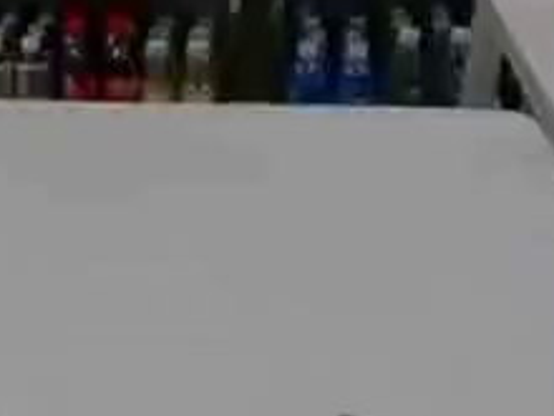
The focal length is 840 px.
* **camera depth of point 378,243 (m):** 0.50
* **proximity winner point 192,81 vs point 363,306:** point 363,306
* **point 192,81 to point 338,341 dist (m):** 1.07
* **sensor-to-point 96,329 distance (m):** 0.41
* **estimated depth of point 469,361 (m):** 0.41
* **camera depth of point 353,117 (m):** 0.65
